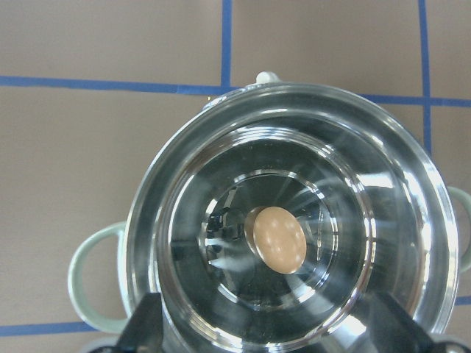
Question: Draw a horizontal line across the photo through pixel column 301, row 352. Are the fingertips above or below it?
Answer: above

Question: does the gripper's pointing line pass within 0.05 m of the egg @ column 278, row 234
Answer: yes

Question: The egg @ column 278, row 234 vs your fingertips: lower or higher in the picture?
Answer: higher

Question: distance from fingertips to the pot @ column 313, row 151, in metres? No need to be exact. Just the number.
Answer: 0.18

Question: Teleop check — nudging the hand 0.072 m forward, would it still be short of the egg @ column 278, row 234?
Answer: yes

